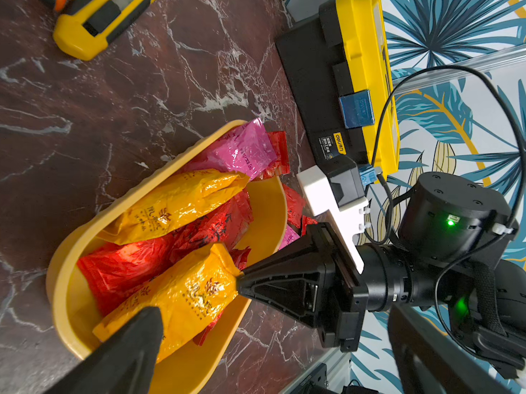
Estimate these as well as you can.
Q: If we only count the gripper's forward direction, how far is the orange-yellow tea bag seen at column 193, row 290 from the fingertips? Give it in inches. Round it.
A: 3 in.
Q: fingertips to the yellow cutter knife, forward component along the tool axis only? Give it in inches. Round it.
A: 7 in.
Q: would 2.9 in of forward travel leave the gripper short of the shallow yellow plastic storage box seen at column 183, row 372
Return a boolean.
A: False
Q: State the lateral offset of the yellow cutter knife with respect to the gripper tips. Give it in inches. Round it.
A: 6 in to the left.
Q: wrist view, fingers at the shallow yellow plastic storage box seen at column 183, row 372, up or down?
A: Down.
